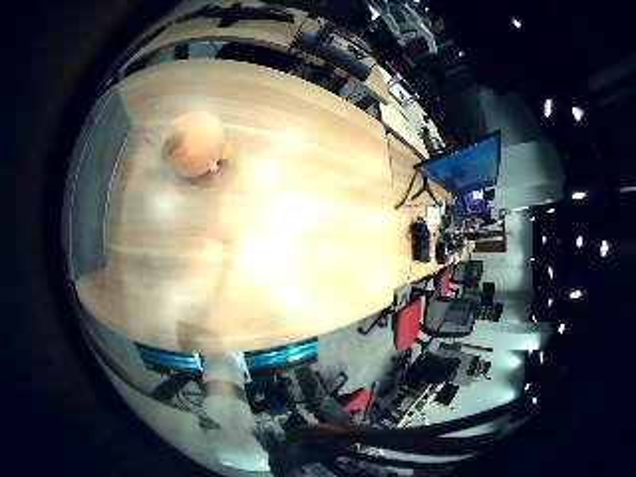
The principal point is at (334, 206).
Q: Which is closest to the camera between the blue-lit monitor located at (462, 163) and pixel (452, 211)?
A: That would be the blue-lit monitor located at (462, 163).
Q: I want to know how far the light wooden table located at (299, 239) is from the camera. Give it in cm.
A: Roughly 31 cm from the viewpoint.
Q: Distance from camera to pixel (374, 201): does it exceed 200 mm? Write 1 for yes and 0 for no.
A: 1
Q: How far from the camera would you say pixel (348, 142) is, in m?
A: 0.43 m from the camera.
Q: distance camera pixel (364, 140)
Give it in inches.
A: 19 in or so.
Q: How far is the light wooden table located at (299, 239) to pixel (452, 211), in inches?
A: approx 52 in
